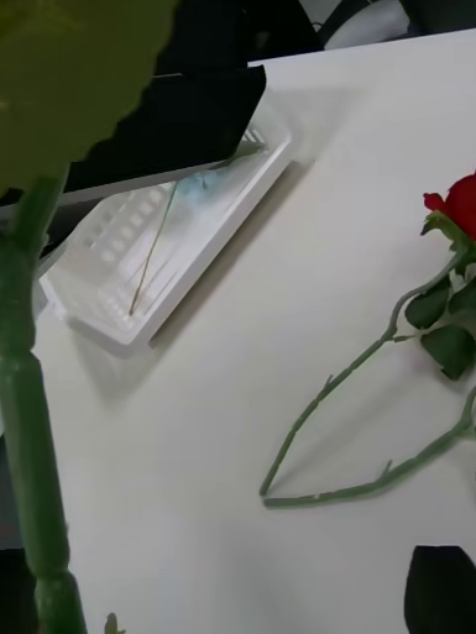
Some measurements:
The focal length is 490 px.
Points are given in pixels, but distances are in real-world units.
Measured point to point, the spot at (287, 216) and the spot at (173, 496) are 33.1 centimetres apart.
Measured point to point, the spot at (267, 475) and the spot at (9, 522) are 202.1 centimetres apart.
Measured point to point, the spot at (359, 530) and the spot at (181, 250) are 46.0 centimetres apart.
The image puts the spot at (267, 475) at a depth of 39.6 centimetres.
